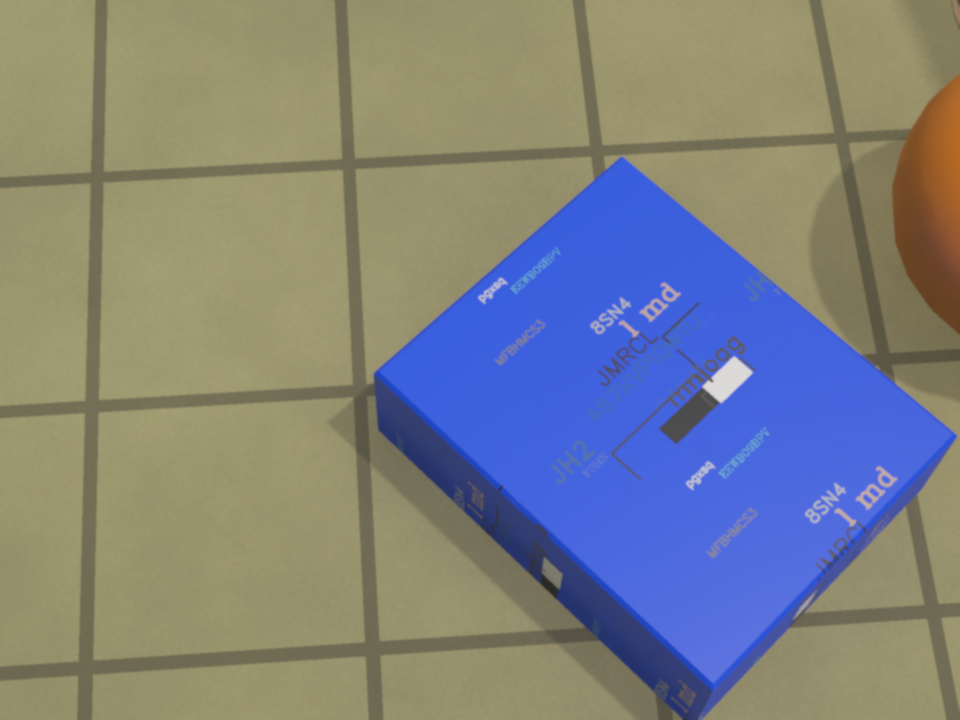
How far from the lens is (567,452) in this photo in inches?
12.70

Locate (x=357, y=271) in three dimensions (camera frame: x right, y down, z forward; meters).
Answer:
(-0.026, -0.019, 0.371)

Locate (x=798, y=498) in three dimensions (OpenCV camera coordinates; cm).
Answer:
(5.8, 2.5, 32.0)

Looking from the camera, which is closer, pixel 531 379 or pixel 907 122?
pixel 531 379

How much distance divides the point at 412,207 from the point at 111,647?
0.11 m

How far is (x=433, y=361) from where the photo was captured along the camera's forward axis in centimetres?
33.0

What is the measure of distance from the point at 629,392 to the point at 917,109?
0.371 ft

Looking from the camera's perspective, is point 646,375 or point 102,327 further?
point 102,327

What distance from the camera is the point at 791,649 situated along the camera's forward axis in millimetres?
337

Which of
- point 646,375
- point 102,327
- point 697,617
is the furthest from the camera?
point 102,327

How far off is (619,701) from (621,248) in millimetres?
87

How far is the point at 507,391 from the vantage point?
0.33 m

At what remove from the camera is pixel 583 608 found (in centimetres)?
33.0

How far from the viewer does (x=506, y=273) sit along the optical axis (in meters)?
0.34

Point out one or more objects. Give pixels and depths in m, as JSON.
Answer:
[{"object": "box", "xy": [657, 435], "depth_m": 0.324}]

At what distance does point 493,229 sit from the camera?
0.38m

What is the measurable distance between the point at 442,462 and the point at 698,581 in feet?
0.18

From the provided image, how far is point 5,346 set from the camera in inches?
14.24
